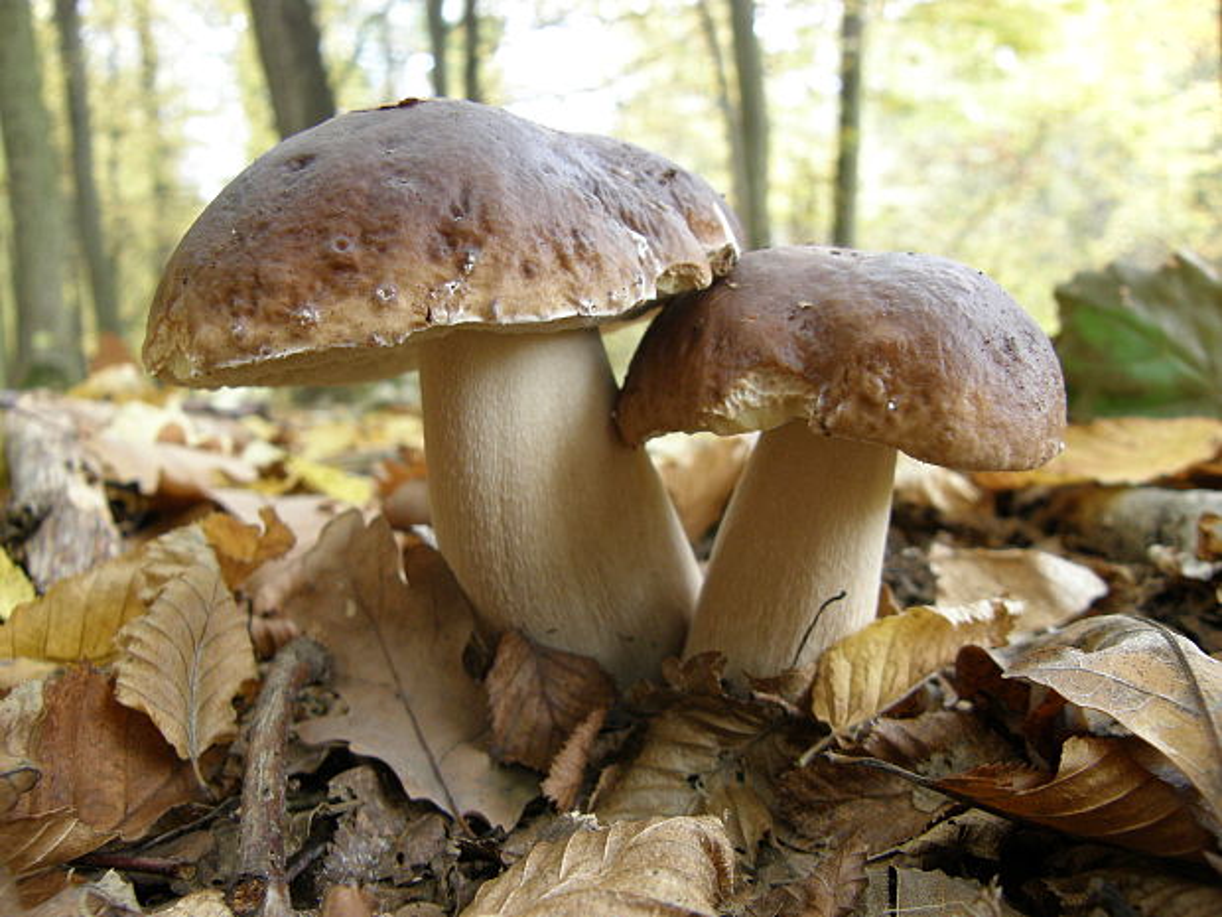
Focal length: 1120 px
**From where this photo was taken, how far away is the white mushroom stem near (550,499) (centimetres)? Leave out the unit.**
29.3

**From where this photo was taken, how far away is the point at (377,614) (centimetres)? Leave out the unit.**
29.2

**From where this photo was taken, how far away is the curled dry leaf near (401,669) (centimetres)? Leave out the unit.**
28.3

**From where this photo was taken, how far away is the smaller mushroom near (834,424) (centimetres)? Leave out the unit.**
23.8

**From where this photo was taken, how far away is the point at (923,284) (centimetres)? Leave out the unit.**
24.7

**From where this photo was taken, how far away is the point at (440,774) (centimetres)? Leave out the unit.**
26.0

